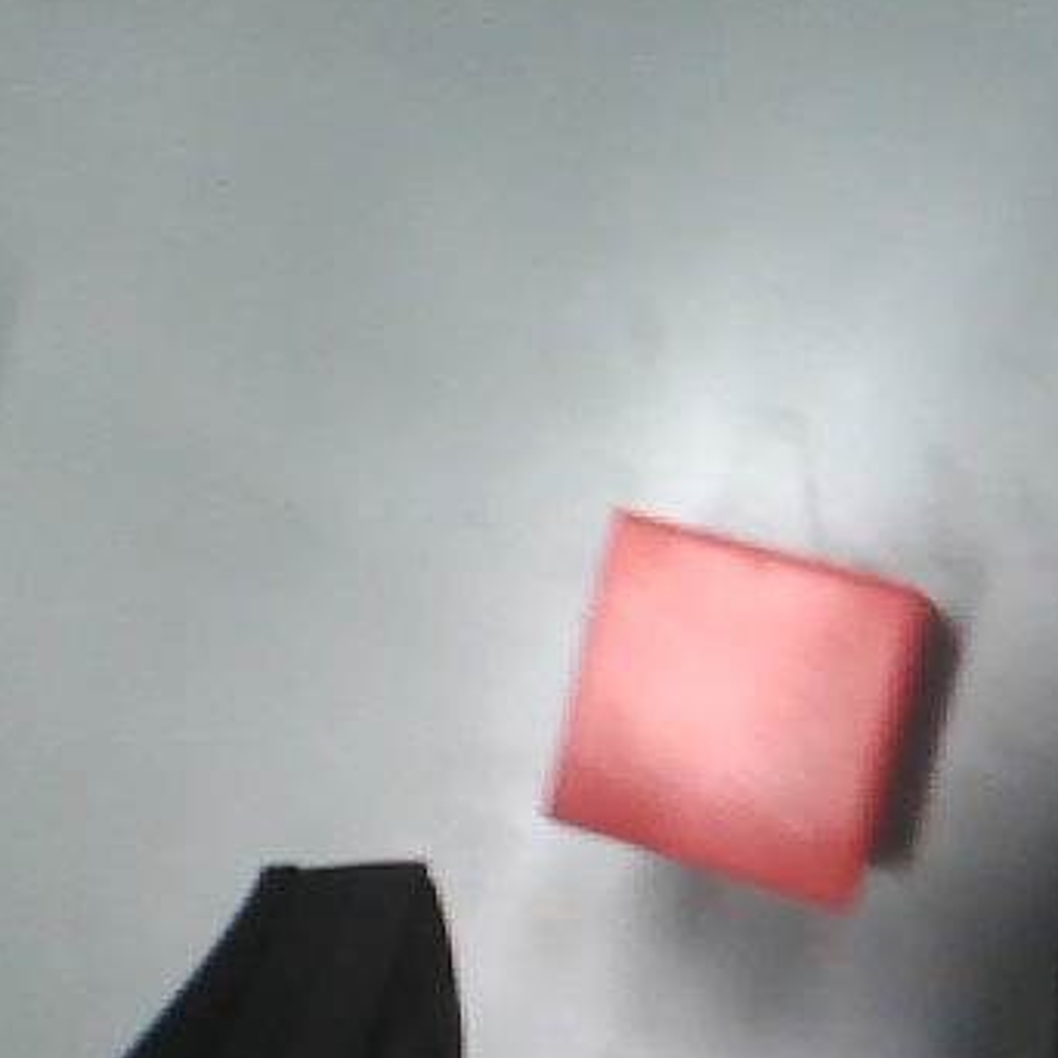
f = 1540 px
breadth of the red block at (747, 675) (m): 0.035
